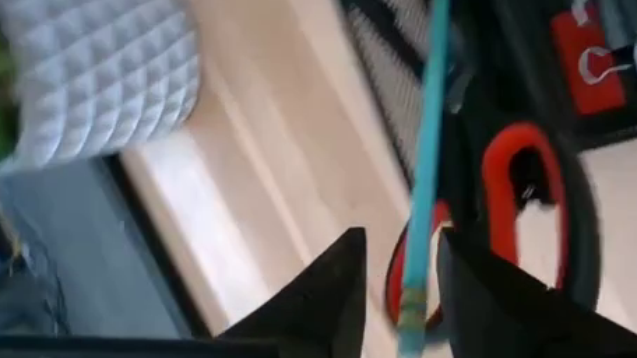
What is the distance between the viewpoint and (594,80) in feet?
0.635

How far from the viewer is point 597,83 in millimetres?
193

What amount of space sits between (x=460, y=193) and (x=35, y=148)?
249mm

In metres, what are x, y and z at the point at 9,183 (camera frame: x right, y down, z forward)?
(-1.668, 0.025, 2.559)

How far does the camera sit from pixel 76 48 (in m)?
0.266

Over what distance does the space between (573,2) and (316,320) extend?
0.193 metres

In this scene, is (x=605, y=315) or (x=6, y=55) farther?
(x=6, y=55)

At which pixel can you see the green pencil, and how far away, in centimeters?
(428, 158), 14.7 centimeters

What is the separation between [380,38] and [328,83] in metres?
0.125

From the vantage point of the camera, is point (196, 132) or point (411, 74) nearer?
point (411, 74)

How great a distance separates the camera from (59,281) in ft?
8.192

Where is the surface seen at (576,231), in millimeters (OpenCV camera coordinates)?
(62, 13, 104)

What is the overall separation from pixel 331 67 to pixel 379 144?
0.189ft

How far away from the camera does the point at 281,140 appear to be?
324 millimetres

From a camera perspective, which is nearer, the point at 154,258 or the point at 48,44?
the point at 48,44

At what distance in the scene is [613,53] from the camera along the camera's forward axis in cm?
18.5

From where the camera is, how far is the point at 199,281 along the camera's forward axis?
0.417m

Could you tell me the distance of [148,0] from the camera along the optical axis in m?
0.313
